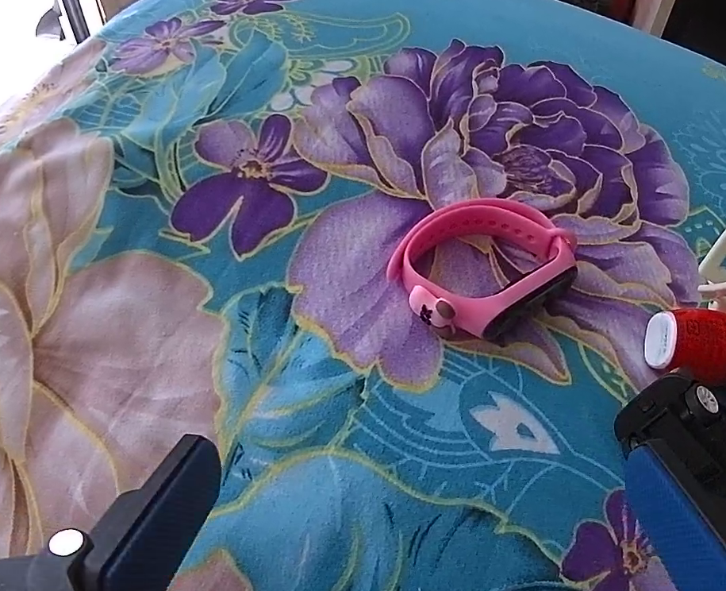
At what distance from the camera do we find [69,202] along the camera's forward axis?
0.631ft

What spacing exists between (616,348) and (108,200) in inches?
8.51

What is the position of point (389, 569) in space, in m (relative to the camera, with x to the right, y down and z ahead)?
(0.006, 0.078, 0.124)

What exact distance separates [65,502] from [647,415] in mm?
192

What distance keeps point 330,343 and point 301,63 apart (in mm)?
169

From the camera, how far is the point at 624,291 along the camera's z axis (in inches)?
6.72

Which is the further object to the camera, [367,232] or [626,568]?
[367,232]

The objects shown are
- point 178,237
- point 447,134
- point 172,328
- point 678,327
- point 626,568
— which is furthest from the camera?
point 447,134

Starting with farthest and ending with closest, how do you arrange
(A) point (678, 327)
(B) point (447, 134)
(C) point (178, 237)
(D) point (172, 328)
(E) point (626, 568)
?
(B) point (447, 134)
(C) point (178, 237)
(D) point (172, 328)
(A) point (678, 327)
(E) point (626, 568)

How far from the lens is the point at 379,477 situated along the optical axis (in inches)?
5.47

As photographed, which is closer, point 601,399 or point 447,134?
point 601,399

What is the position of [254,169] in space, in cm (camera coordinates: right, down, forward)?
(-4.7, -5.3, 20.1)

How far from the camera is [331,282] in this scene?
0.176 metres

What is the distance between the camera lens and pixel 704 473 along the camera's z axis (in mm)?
115

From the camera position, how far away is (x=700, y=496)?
0.074m

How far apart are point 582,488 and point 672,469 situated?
0.169ft

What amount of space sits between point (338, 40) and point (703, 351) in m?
0.251

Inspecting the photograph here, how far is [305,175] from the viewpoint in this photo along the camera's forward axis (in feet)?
0.660

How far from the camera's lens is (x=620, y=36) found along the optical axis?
0.274 metres

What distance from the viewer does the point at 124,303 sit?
17.3 cm

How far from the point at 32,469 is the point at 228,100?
192 mm

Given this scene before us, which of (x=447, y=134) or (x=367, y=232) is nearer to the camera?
(x=367, y=232)

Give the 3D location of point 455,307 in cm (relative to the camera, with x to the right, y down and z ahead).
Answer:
(2.9, 0.4, 15.3)
